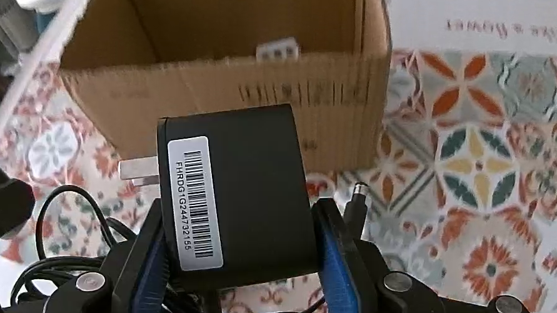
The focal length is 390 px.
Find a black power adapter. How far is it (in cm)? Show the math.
Position in the image: (235, 204)
Endpoints: (222, 112), (246, 284)
Size in pixels = sqrt((246 - 222)**2 + (284 - 112)**2) = 174 px
Real size ~ 5.1 cm
Distance from the camera = focal length * real size / size in pixels = 390 * 5.1 / 174 = 11.4 cm
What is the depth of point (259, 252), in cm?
10.0
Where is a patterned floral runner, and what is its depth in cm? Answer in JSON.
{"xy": [555, 182], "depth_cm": 27.4}
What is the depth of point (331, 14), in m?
0.364
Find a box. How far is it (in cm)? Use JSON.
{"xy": [166, 38], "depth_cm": 41.6}
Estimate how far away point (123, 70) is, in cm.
24.5
